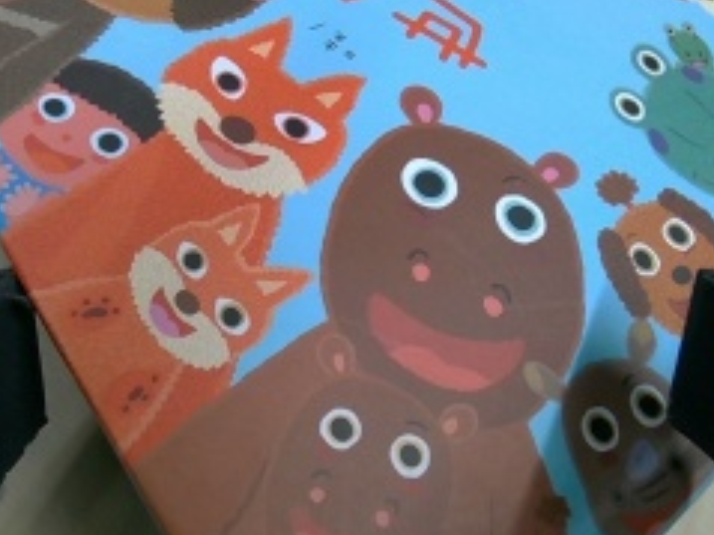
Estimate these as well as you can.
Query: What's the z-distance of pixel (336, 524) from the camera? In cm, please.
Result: approximately 7.6 cm
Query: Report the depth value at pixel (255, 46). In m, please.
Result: approximately 0.094 m
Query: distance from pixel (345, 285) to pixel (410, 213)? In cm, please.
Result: approximately 1.5 cm
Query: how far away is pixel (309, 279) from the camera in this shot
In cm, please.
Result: approximately 8.4 cm
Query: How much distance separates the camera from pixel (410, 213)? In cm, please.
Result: approximately 9.2 cm
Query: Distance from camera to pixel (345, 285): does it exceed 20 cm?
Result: nope
